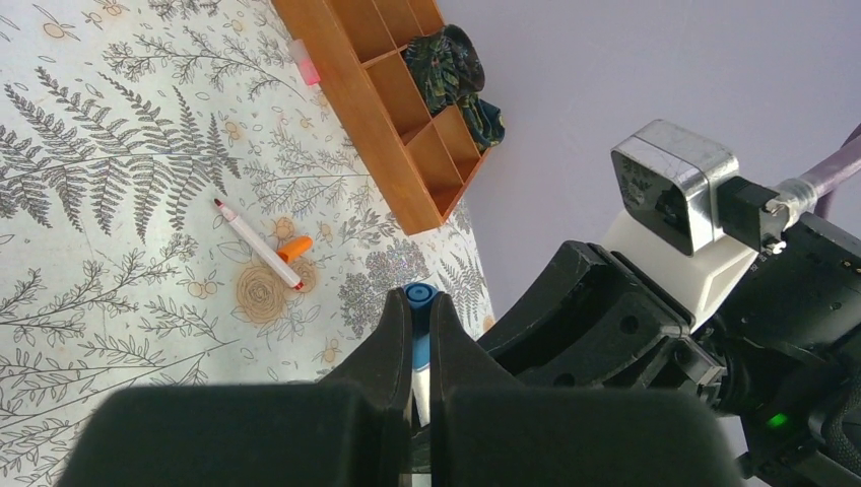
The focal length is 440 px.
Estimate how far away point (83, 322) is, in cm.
21.8
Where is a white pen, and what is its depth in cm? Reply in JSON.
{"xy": [243, 230], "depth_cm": 30.2}
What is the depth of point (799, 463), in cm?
20.3
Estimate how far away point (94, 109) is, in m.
0.245
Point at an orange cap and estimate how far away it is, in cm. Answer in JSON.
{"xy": [294, 249], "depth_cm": 33.2}
